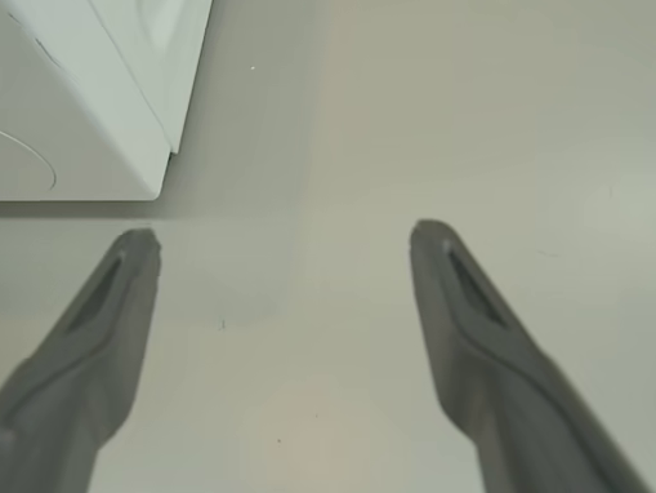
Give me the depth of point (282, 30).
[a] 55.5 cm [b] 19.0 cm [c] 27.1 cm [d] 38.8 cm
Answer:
a
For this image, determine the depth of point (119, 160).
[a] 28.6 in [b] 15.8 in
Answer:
b
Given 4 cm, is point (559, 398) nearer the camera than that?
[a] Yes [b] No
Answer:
b
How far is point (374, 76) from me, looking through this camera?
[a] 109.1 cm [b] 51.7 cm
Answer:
b
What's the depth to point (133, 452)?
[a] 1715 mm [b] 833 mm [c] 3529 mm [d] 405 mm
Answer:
d
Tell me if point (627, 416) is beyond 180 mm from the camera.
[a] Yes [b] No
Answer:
a
